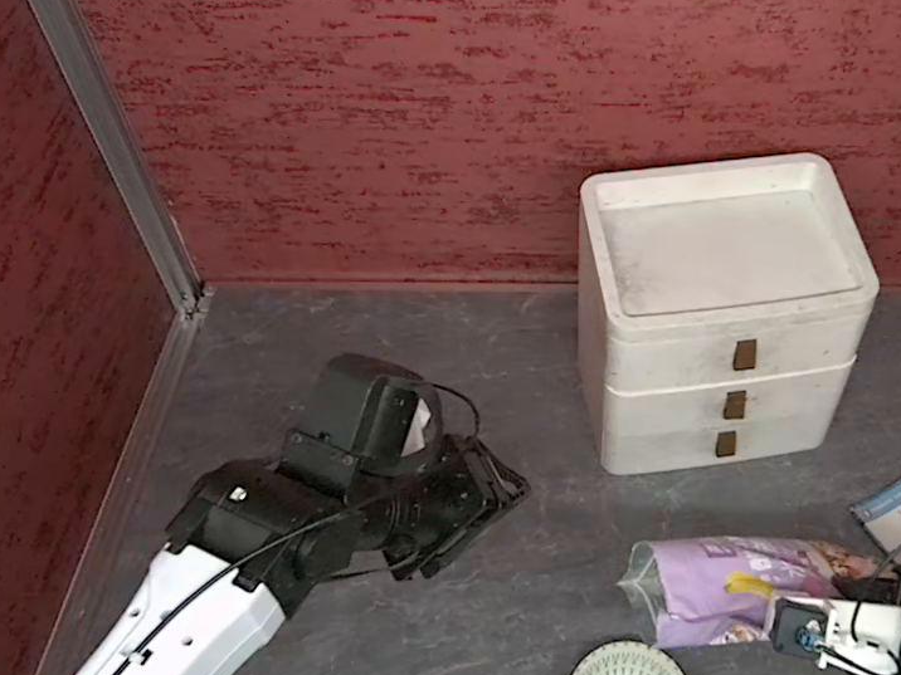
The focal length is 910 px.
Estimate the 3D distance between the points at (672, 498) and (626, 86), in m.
0.467
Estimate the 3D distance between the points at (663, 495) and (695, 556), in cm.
35.8
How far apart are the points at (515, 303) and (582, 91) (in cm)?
30.8
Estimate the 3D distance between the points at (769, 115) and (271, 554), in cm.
79.9
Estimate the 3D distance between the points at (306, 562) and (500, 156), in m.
0.711
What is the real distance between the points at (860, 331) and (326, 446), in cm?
58.2
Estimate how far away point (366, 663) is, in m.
0.906
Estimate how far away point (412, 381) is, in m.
0.571
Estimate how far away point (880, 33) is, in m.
0.977
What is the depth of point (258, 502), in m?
0.501
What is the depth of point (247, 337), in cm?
117.6
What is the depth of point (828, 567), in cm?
72.2
